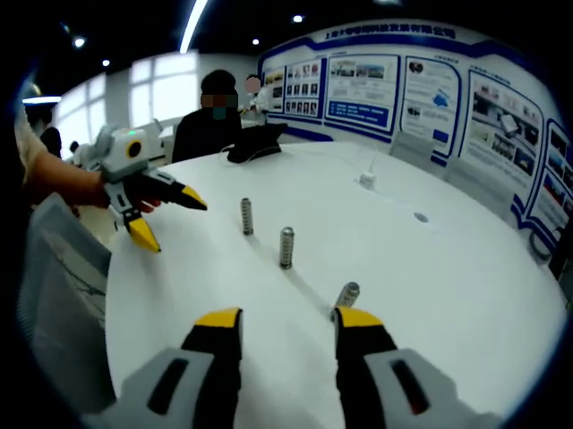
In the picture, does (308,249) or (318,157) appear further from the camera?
(318,157)

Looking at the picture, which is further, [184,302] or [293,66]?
[293,66]

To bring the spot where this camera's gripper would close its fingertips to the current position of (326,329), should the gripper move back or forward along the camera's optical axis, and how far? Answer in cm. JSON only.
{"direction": "forward", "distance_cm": 3.8}

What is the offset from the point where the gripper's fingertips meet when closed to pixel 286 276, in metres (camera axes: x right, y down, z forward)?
(-0.007, 0.006, 0.096)

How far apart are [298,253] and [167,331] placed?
19.4 centimetres

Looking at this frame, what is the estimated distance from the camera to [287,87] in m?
3.018

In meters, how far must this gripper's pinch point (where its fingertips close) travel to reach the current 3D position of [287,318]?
0.061

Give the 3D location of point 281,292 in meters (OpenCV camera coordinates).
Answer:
(-0.009, 0.081, 0.201)

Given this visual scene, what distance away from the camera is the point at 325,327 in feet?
0.544

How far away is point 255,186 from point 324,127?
2723 millimetres

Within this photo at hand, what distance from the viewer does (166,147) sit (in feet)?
5.950

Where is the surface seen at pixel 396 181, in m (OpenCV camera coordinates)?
(0.353, -0.130, 0.544)

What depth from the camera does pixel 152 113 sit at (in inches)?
112.54

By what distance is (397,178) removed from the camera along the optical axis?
1.887 feet

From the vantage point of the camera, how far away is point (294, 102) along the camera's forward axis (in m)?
3.041

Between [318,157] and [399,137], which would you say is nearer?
[318,157]

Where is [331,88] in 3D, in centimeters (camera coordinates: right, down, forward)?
(62.7, -197.4, 225.3)

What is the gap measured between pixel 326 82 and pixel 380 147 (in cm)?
136.7

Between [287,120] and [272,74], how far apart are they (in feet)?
4.266

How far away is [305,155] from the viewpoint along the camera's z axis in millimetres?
703

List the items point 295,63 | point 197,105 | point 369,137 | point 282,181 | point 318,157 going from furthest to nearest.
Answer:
point 197,105 → point 295,63 → point 369,137 → point 318,157 → point 282,181

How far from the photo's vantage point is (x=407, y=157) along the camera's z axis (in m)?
1.529

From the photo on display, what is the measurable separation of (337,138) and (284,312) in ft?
9.266

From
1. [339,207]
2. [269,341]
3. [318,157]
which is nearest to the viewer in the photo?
[269,341]

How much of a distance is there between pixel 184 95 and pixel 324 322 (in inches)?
188.63

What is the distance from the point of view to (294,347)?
147 millimetres

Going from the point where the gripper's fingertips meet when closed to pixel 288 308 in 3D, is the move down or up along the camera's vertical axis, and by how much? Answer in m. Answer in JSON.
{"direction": "down", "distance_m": 0.031}
